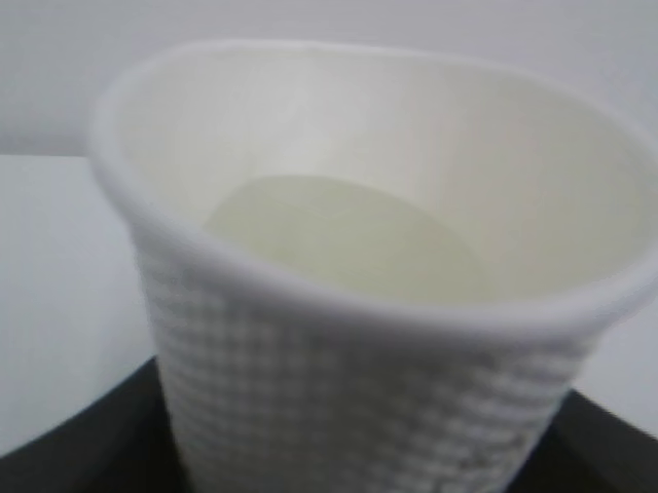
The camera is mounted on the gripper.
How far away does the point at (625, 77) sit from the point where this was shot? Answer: 33.7 cm
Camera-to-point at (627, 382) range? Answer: 20.8 cm
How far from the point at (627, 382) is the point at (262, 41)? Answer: 23.8 cm
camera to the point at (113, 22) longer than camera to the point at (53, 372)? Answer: yes
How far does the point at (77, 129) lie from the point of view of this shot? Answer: 28.6 cm
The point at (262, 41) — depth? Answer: 27.5 cm
